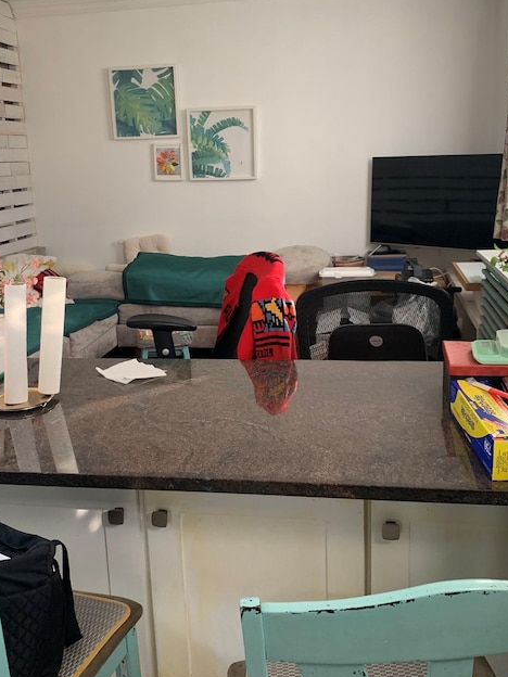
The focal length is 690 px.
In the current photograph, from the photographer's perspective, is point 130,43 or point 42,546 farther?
point 130,43

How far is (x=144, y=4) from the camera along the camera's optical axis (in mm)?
4735

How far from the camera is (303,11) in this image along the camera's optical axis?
4.62m

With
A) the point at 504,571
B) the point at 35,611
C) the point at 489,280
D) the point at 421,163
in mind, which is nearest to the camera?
the point at 35,611

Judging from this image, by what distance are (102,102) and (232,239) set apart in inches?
54.4

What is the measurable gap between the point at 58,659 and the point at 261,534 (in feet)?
1.48

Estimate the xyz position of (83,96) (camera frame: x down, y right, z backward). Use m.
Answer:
(-1.79, -1.26, -4.98)

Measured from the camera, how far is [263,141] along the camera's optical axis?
4.87 m

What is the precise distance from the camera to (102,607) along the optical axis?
51.8 inches

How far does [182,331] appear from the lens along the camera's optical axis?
8.71 ft

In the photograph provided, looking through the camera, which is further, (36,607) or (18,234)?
(18,234)

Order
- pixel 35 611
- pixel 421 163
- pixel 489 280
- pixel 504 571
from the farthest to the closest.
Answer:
pixel 421 163 > pixel 489 280 > pixel 504 571 > pixel 35 611

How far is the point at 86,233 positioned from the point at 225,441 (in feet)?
13.8

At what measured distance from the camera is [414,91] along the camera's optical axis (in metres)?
4.65

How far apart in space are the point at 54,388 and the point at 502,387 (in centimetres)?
99

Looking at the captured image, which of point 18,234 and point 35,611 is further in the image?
point 18,234

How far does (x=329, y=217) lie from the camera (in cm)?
494

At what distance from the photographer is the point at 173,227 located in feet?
16.8

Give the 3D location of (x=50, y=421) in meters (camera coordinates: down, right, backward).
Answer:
(0.18, -0.45, -1.51)

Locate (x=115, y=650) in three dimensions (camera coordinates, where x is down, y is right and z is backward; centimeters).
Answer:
(57, -25, -126)

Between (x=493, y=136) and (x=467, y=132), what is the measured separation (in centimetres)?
17

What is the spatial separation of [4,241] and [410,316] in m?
3.57

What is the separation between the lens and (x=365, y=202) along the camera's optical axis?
4.87 metres
